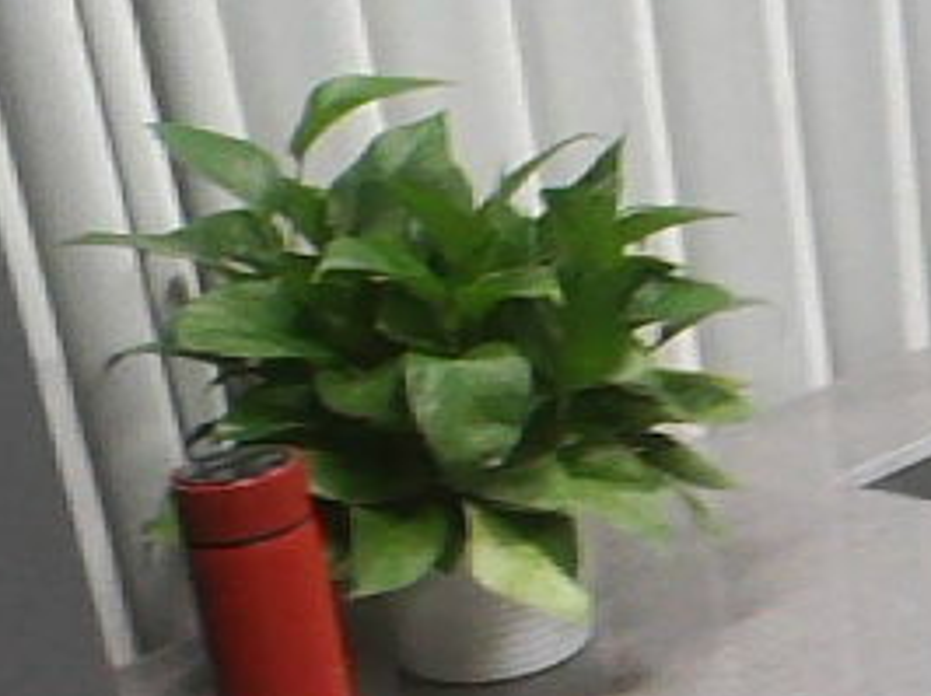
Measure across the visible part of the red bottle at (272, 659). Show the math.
Real size ≈ 6.4 cm
Opposite edges: (215, 672), (345, 644)
Size in the image = √((345 − 215)² + (672 − 644)²) = 133 px
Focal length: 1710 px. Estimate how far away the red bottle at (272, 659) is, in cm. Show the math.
Depth = focal length × real size ÷ size in the image = 1710 × 6.4 ÷ 133 = 82.3 cm
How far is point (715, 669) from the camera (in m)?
1.03
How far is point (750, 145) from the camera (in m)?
1.44
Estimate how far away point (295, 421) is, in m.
0.99
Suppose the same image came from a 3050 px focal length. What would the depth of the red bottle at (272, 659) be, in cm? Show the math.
Depth = focal length × real size ÷ size in the image = 3050 × 6.4 ÷ 133 = 146.8 cm
